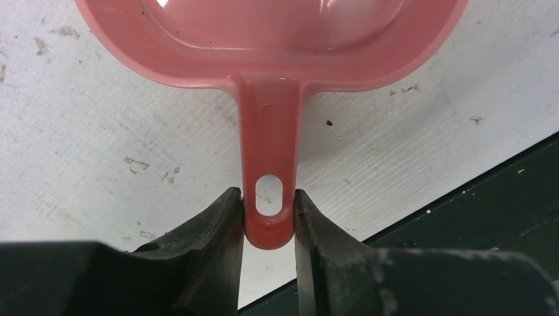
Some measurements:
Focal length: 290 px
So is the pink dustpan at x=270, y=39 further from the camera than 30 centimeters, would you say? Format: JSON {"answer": false}
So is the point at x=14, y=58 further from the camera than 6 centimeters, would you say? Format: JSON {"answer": true}
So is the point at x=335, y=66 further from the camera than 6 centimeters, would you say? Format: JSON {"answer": true}
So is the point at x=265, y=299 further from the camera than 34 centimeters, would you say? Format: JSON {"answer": false}
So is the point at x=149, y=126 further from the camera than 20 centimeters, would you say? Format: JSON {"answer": false}
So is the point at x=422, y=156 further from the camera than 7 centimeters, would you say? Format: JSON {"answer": true}
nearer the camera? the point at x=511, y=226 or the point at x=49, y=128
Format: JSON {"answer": "point at x=49, y=128"}
